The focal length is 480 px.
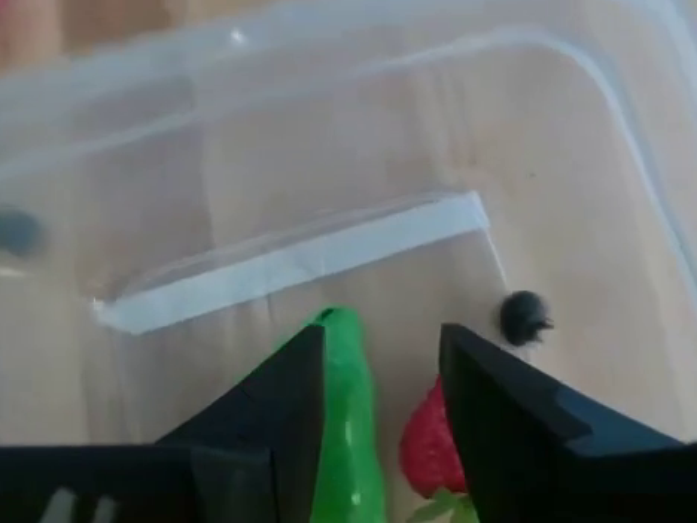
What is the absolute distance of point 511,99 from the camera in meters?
0.16

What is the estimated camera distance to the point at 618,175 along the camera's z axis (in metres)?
0.16

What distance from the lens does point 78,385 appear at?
0.477 ft

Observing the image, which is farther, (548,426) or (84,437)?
(84,437)

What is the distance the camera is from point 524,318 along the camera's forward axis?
0.465 ft

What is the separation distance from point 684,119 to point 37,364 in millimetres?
222

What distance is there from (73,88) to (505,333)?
0.16 metres

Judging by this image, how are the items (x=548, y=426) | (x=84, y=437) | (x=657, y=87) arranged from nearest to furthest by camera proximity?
(x=548, y=426) < (x=84, y=437) < (x=657, y=87)

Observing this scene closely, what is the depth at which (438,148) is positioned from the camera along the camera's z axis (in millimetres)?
158

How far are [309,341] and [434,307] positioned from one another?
67 mm

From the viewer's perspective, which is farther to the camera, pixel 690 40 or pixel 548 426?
pixel 690 40

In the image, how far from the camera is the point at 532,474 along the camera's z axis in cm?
6.5

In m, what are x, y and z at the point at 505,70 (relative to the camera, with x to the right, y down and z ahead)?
(0.053, -0.064, 0.164)

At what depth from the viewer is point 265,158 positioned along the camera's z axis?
157mm

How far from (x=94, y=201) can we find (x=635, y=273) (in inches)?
6.85

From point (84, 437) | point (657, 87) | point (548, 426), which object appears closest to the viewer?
point (548, 426)

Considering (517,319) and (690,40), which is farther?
(690,40)

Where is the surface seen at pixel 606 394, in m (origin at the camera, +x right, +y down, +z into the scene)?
(0.079, 0.041, 0.148)

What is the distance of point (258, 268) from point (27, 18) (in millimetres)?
119

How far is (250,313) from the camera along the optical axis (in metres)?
0.15

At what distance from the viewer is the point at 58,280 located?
150 mm

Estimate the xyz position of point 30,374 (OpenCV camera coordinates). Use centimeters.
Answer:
(-9.7, 3.5, 14.6)

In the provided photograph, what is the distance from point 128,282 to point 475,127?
122 mm
